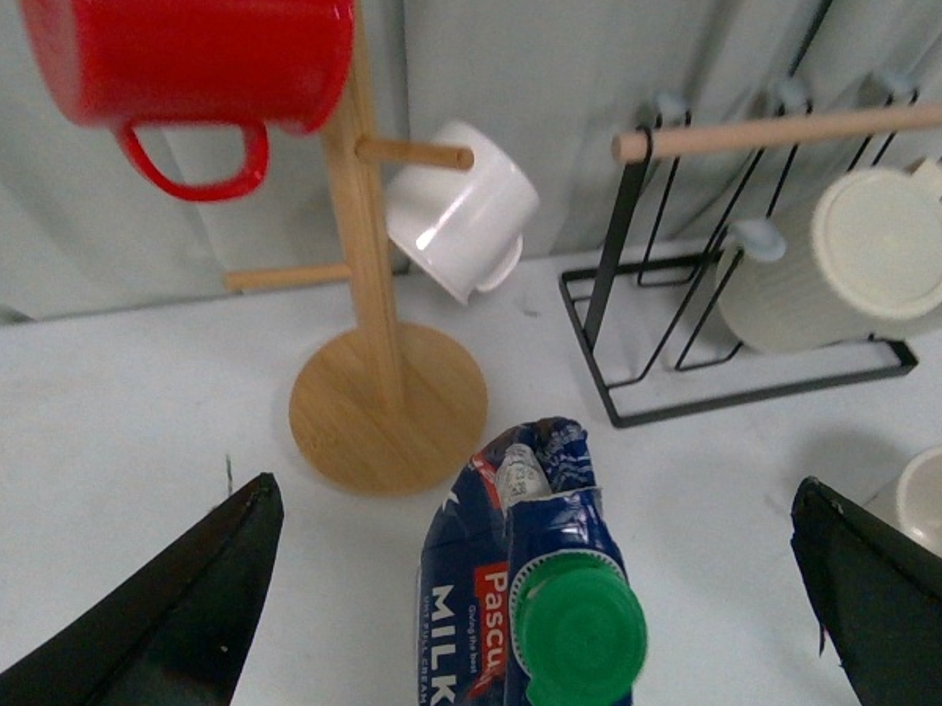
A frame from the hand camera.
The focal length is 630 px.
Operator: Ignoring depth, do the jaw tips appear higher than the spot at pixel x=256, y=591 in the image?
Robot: Yes.
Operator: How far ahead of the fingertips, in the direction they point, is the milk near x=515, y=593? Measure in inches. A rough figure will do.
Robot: 1 inch ahead.
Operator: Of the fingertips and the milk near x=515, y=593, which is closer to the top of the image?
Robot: The fingertips are nearer the top of the image than the milk near x=515, y=593.
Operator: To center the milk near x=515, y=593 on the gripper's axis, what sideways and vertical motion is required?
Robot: You'd move 3 millimeters to the right and 56 millimeters down.
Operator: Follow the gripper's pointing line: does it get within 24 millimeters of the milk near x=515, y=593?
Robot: no
